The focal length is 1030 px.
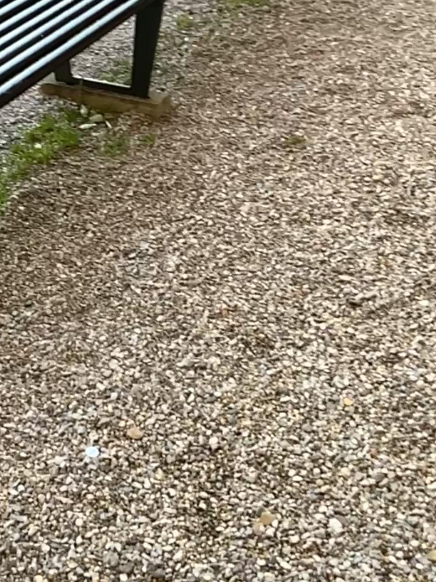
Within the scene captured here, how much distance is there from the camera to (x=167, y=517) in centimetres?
210

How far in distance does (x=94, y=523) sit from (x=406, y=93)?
2.33m

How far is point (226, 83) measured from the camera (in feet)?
12.8

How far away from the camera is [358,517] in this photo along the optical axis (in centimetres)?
213

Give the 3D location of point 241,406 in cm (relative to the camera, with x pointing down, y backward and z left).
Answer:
(26, -239, -5)

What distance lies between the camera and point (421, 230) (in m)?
3.05

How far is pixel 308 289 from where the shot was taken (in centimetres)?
278

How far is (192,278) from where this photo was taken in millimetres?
2798

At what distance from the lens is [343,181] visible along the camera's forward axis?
10.7 ft

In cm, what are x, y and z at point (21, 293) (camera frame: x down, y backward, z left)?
(1, -271, 52)

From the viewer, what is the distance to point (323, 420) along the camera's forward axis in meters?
2.36

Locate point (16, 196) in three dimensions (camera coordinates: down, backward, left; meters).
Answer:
(-0.29, -3.15, 0.62)

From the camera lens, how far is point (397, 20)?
177 inches
